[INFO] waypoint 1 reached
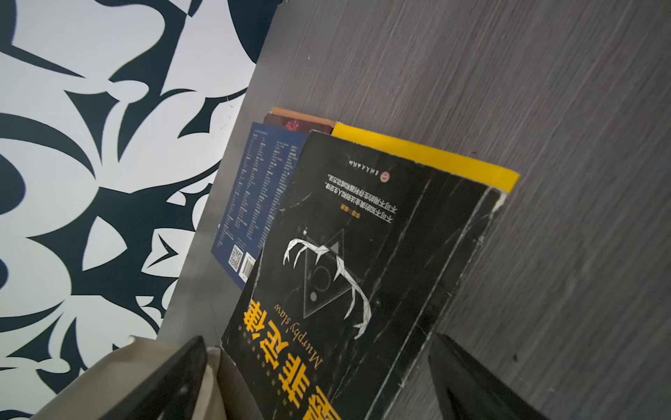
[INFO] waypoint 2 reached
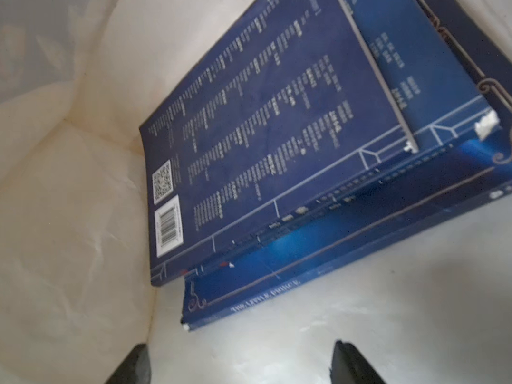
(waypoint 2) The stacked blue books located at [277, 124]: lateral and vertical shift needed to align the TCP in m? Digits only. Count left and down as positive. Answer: [-0.015, -0.032]
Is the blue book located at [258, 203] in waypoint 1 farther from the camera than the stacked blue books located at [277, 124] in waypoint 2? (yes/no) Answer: Yes
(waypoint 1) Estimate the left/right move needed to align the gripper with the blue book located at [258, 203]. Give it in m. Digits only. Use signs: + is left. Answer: 0.082
